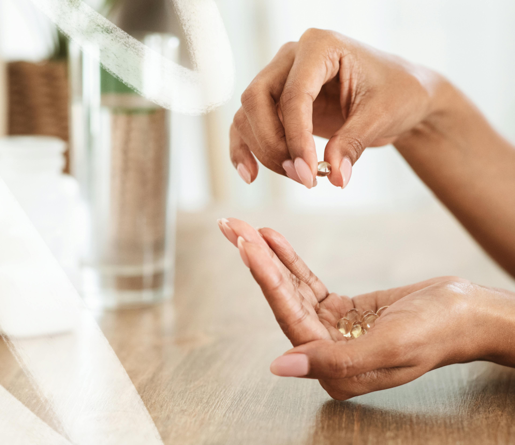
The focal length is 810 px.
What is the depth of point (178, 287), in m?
0.507
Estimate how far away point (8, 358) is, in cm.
38.5
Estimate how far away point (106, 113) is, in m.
0.446
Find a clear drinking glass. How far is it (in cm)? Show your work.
Position in the image: (123, 181)
Edges: (94, 49), (133, 302)
Span in the image = sqrt((133 - 94)^2 + (302 - 49)^2) = 256 px
Real span ≈ 14.5 cm
Depth = focal length * real span / span in the image = 810 * 14.5 / 256 = 45.9 cm
